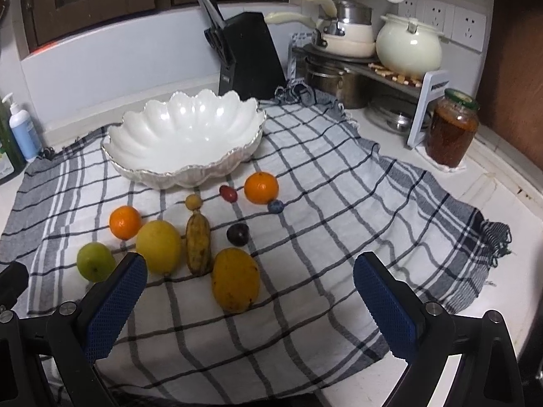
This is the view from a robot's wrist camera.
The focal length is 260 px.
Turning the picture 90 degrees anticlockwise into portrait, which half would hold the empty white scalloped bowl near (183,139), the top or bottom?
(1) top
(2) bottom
2
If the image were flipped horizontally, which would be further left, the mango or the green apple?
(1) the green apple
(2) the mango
2
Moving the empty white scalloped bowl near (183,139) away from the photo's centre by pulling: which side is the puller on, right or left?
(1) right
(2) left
2
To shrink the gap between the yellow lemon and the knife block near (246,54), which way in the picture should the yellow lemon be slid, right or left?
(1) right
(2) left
1
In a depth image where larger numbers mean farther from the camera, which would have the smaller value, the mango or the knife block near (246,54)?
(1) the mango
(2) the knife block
1
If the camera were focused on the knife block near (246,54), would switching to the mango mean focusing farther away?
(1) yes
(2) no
2
